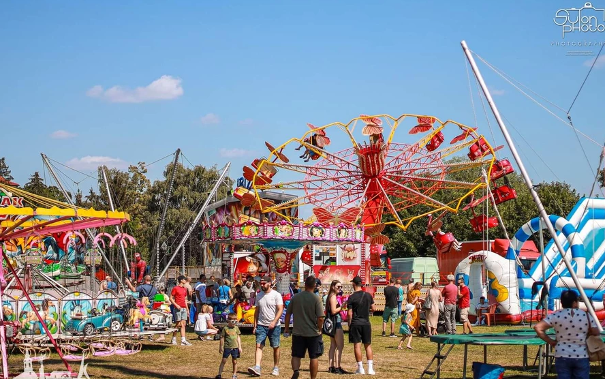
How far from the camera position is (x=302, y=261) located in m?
27.7

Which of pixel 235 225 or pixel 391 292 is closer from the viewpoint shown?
pixel 391 292

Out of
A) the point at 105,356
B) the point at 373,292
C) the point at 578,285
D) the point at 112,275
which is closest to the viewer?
the point at 578,285

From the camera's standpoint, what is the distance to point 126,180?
161 ft

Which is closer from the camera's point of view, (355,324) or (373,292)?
(355,324)

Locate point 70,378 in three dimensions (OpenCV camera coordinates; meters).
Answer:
(-3.05, 2.49, 9.14)

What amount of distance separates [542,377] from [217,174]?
180 feet

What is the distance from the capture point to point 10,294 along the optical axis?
1607cm

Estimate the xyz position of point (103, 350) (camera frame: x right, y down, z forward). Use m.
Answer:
(-4.24, 3.43, 14.77)

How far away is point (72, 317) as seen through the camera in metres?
14.7

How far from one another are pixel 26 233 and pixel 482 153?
22.1 m

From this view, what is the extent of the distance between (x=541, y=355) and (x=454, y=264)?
22498 mm

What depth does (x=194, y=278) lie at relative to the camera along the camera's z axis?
43.8 metres

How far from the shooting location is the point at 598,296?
20809 mm

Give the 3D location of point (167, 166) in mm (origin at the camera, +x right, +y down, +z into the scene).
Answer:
(-12345, -2094, 63713)

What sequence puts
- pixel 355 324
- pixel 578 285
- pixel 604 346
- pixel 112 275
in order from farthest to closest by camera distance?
1. pixel 112 275
2. pixel 355 324
3. pixel 578 285
4. pixel 604 346

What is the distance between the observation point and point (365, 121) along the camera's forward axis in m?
28.7

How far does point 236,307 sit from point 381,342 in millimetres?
4410

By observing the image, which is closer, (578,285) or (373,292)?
(578,285)

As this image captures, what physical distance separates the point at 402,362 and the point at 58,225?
273 inches

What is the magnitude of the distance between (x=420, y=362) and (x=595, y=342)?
6.10 metres

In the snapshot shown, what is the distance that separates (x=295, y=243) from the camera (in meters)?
22.7

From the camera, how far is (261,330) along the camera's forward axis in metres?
11.4
